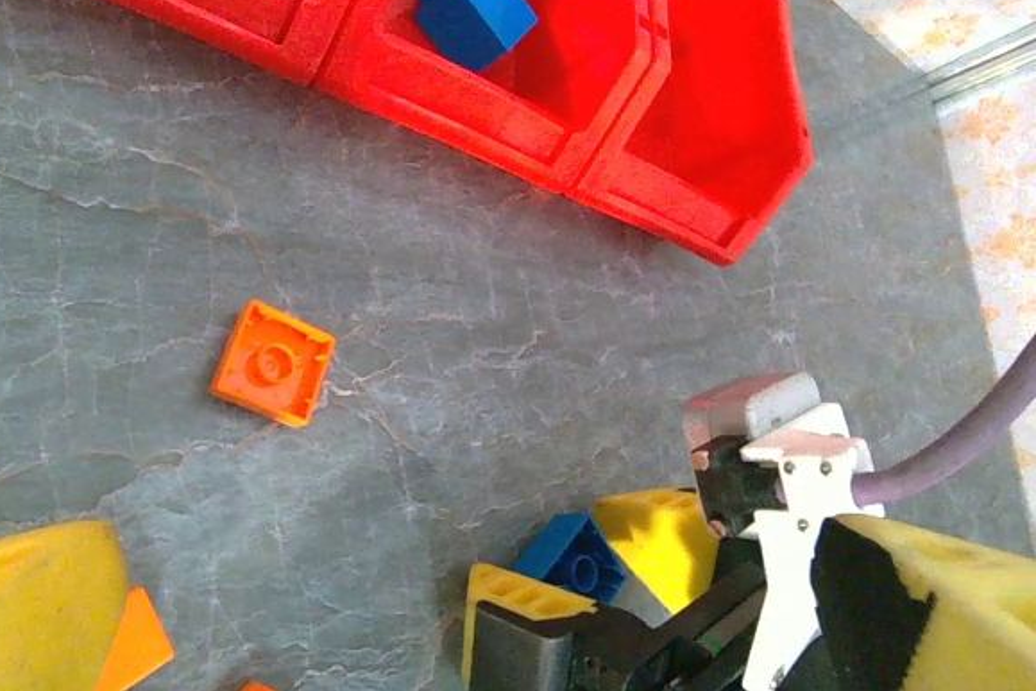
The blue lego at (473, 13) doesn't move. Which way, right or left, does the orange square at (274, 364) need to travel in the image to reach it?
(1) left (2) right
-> (2) right
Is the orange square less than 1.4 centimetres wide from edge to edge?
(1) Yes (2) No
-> (2) No
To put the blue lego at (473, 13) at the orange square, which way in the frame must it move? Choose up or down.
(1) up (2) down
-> (2) down
